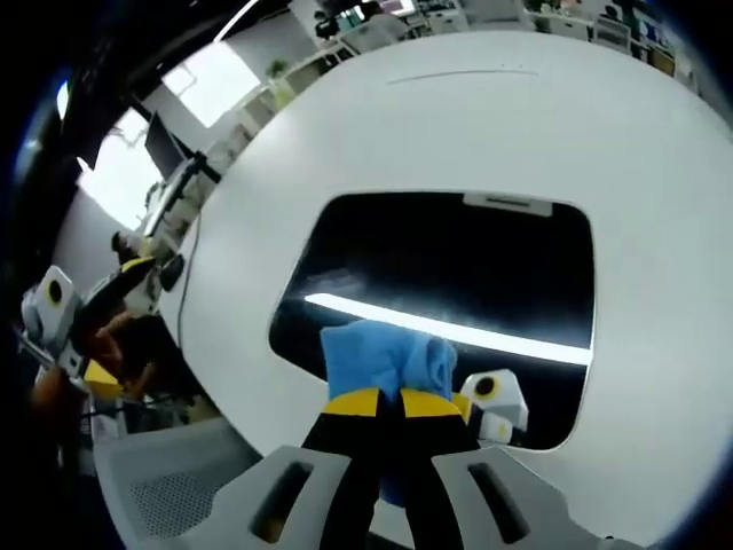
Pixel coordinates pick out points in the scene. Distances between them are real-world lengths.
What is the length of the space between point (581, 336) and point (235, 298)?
318 millimetres

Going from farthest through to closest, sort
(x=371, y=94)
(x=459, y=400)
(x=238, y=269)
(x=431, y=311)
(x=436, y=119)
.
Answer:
(x=371, y=94) → (x=238, y=269) → (x=436, y=119) → (x=431, y=311) → (x=459, y=400)

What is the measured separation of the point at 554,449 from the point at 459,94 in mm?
390

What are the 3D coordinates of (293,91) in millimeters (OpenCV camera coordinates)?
(-1297, -2872, 2657)

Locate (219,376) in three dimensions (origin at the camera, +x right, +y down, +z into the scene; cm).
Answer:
(-17.6, 10.5, 20.9)

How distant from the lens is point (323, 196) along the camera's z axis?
25.2 cm

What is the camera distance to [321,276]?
19.3 centimetres

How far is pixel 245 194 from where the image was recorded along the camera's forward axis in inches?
14.74

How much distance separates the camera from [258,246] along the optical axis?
268mm

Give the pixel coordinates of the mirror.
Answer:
[458,275]

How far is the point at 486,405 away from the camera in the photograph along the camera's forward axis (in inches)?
4.20

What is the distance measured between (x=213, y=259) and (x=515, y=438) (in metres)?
0.43

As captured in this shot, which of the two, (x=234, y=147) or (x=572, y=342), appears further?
(x=234, y=147)

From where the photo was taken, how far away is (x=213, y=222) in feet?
1.31

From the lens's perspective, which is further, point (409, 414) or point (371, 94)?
point (371, 94)

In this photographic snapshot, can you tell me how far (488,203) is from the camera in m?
0.16

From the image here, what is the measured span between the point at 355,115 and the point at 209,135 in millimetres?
4808

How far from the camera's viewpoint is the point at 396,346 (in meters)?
0.12

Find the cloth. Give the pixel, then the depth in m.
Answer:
(384, 359), 0.116 m
